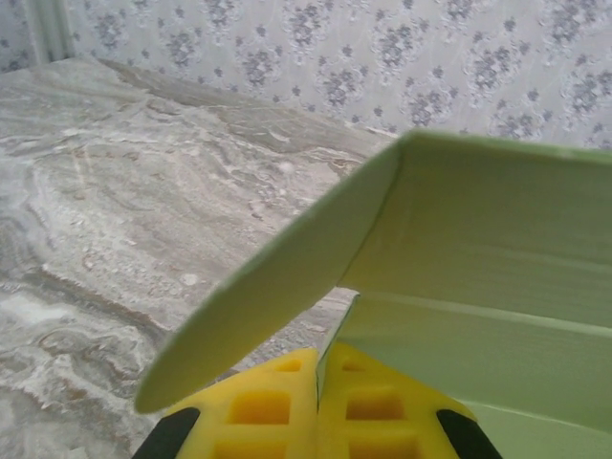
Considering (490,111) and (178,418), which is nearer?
(178,418)

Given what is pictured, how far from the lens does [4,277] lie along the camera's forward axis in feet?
0.694

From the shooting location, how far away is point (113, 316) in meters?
0.203

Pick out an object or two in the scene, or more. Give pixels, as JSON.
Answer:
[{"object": "paper box", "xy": [478, 269]}]

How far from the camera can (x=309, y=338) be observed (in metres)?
0.213

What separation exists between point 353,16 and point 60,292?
0.425 meters

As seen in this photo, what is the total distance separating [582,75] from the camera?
16.71 inches

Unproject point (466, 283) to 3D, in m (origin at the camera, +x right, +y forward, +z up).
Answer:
(0.032, 0.076, -0.011)

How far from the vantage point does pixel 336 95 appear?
0.507 m

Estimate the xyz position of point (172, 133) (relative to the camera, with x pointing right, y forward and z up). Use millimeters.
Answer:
(-143, 388, 100)

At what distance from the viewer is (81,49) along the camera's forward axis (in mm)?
566

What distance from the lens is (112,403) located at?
16.8 cm

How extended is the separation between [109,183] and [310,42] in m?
0.314

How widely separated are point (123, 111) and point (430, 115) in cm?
37.3

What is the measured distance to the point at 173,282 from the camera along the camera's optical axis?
0.756 feet

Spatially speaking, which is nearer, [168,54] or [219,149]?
[219,149]

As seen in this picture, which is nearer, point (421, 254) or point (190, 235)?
point (421, 254)

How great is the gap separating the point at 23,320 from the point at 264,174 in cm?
21.5
